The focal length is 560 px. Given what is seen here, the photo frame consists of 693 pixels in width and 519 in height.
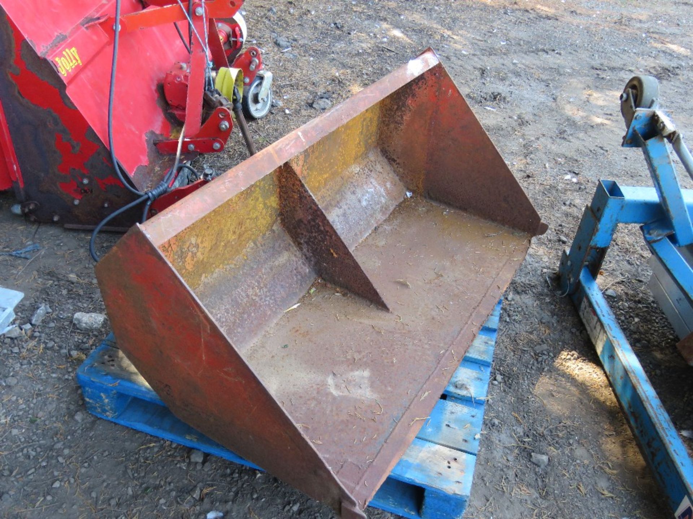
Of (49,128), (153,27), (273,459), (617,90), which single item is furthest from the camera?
(617,90)

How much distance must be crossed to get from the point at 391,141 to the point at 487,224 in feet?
2.34

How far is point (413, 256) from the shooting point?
284 cm

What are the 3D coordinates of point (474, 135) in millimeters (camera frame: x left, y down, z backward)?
(-671, -652, -2959)

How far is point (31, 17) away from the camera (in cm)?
280

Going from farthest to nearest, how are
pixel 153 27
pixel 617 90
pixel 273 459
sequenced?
pixel 617 90 → pixel 153 27 → pixel 273 459

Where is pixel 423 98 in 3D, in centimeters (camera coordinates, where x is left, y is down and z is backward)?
(-41, -86, -300)

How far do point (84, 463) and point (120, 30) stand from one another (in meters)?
2.32

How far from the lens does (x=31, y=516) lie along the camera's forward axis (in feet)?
7.04

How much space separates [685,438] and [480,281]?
48.2 inches

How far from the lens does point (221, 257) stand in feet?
7.38

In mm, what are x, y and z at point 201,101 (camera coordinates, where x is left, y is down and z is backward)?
(867, -945, -3365)

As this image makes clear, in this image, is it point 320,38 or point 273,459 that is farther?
point 320,38

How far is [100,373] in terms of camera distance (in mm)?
2291

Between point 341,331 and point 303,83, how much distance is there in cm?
367

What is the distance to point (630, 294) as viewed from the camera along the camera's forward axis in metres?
3.47

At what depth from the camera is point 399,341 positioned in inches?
92.4

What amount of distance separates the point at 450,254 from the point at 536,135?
2.85 m

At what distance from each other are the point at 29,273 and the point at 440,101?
246 centimetres

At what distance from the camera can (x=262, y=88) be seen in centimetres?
450

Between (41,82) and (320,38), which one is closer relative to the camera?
(41,82)

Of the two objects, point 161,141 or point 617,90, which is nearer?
point 161,141

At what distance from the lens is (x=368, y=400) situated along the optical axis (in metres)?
2.10
